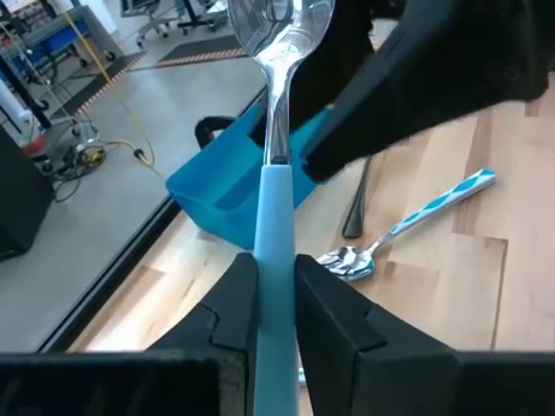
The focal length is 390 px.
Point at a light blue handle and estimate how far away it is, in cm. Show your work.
Position in the image: (480, 180)
Opposite edges: (389, 232), (494, 172)
Span in pixels = sqrt((494 - 389)^2 + (232 - 172)^2) = 121 px
Actual span: about 11.5 cm
Depth = focal length * actual span / span in pixels = 390 * 11.5 / 121 = 37.1 cm
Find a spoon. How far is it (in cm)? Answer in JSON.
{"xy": [349, 261], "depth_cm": 34.4}
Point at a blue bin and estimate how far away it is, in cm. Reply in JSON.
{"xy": [213, 186], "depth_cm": 49.6}
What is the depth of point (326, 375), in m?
0.077
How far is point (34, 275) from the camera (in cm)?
202.0
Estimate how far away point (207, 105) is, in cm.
283.5
